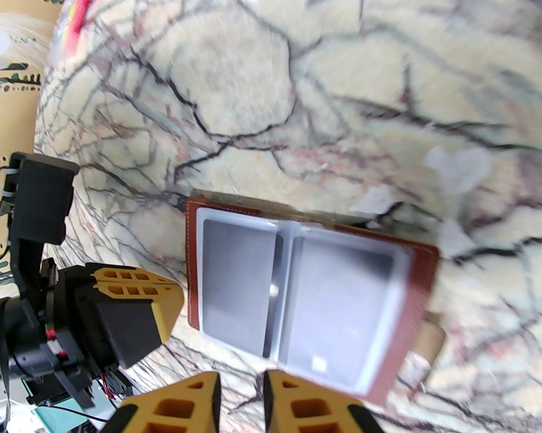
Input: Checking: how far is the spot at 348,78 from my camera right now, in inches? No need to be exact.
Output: 5 in
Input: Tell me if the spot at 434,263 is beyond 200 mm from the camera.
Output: no
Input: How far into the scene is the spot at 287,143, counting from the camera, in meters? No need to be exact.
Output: 0.15 m
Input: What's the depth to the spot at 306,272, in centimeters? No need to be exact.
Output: 14 cm
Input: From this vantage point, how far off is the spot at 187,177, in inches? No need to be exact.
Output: 8 in
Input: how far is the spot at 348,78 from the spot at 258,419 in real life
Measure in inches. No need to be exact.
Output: 10 in
